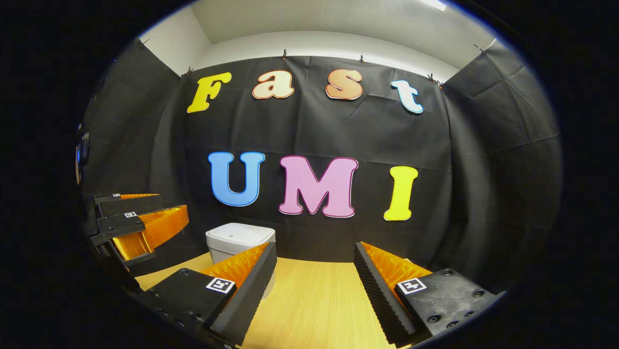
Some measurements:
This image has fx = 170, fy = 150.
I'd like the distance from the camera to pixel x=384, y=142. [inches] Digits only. 25.3
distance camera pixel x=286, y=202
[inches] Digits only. 26.5
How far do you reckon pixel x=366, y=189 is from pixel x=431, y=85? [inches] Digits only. 33.4
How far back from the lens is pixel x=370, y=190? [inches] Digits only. 25.4
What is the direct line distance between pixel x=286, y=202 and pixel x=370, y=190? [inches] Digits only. 14.0
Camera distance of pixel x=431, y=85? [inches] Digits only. 25.4
